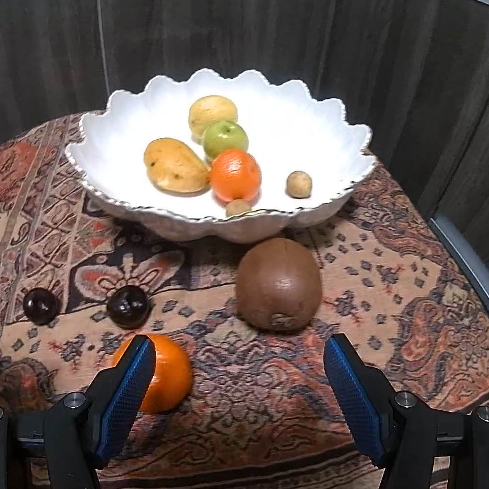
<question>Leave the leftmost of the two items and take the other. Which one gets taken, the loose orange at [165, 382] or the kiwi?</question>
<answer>the kiwi</answer>
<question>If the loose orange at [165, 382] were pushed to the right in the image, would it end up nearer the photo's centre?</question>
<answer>yes</answer>
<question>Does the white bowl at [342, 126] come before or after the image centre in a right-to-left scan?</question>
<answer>before</answer>
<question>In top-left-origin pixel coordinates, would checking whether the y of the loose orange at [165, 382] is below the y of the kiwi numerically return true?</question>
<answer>no</answer>
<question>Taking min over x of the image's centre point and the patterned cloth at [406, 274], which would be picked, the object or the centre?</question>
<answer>the centre</answer>
